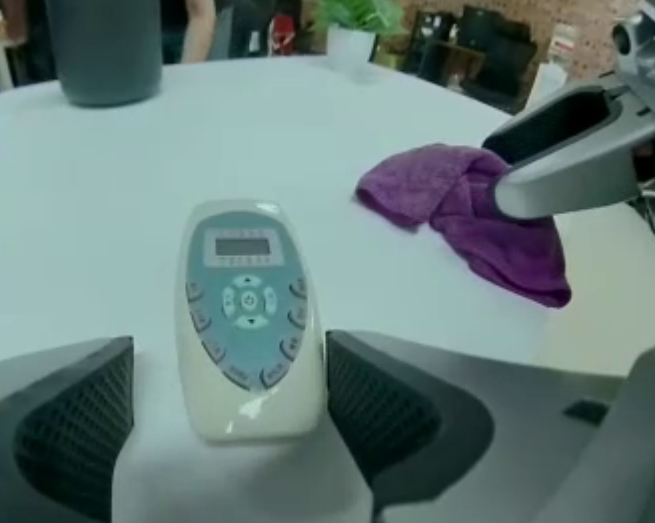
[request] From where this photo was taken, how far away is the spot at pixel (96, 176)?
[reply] 6.5 inches or so.
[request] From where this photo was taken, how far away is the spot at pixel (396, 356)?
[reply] 3.4 inches or so.
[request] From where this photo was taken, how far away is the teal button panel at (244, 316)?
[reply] 4.1 inches or so.
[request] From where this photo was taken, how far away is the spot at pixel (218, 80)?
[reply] 14.6 inches or so.
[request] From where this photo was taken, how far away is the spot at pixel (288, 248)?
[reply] 5.1 inches or so.
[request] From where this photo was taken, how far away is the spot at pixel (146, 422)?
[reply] 3.6 inches or so.
